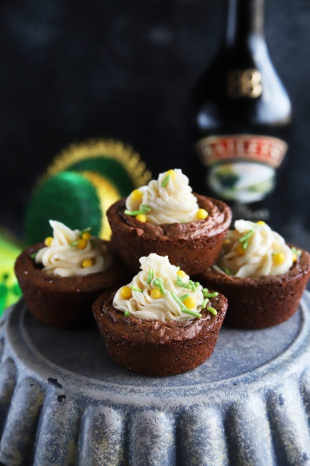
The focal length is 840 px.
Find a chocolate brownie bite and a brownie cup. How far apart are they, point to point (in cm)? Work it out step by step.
Chocolate brownie bite: pixel (160, 320), depth ≈ 42.1 cm
Brownie cup: pixel (158, 339), depth ≈ 41.2 cm
Difference in the image plane ≈ 0.8 cm
Depth difference = 42.1 − 41.2 = 0.9 cm
Straight-line distance = √(difference in the image plane² + depth difference²) = √(0.8² + 0.9²) = 1.2 cm
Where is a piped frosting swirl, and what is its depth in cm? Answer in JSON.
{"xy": [162, 293], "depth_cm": 42.1}
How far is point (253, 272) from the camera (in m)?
0.470
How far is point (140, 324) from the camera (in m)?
0.418
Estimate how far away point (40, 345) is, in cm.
45.7
